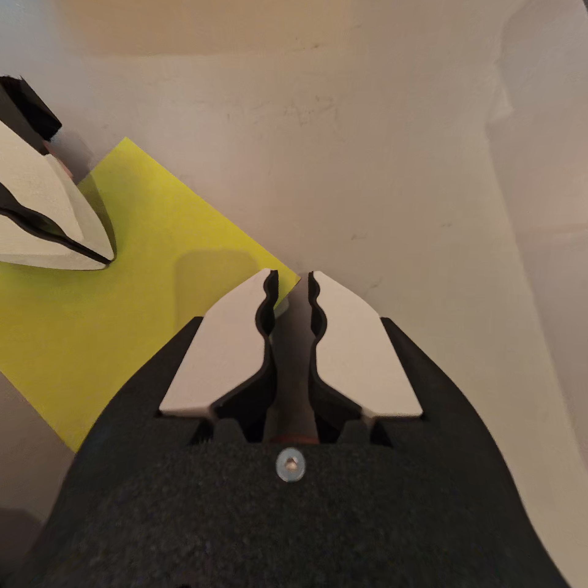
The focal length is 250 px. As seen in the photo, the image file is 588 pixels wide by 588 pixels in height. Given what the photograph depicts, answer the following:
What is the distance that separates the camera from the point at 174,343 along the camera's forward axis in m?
0.081

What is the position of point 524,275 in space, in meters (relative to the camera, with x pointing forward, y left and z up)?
(0.142, -0.133, 0.011)

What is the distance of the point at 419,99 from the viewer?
0.164 metres

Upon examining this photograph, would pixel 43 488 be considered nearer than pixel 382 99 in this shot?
Yes

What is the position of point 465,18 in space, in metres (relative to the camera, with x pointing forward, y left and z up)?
(0.174, -0.120, 0.194)

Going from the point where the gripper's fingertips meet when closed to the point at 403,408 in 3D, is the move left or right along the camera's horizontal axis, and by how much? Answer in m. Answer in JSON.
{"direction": "right", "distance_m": 0.029}

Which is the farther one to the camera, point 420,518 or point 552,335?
point 552,335

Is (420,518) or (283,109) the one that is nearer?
(420,518)

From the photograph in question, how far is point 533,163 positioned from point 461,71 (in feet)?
0.260

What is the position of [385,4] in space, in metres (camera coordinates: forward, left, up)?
(0.179, -0.066, 0.210)

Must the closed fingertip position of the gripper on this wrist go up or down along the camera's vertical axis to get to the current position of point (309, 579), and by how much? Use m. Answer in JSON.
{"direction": "down", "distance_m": 0.053}

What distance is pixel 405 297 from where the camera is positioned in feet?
0.469

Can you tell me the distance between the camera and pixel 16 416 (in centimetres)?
13.9

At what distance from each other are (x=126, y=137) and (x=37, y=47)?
0.357 ft

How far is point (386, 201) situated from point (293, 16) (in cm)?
15.9

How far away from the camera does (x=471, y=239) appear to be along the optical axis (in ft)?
0.483

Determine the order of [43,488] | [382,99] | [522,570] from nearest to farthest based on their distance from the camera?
1. [522,570]
2. [43,488]
3. [382,99]

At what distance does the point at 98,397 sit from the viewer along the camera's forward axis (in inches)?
5.49

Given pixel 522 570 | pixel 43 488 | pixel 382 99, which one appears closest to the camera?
pixel 522 570

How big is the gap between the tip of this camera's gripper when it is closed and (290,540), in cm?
11.5

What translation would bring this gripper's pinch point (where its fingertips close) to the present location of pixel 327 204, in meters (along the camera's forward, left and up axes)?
(0.012, -0.022, 0.045)

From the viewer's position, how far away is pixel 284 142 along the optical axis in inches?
6.42

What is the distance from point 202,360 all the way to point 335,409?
42 millimetres

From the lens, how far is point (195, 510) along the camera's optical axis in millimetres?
43

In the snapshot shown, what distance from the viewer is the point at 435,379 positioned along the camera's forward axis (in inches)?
2.80

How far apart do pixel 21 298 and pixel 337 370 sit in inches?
7.76

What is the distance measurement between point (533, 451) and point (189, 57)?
1.061 ft
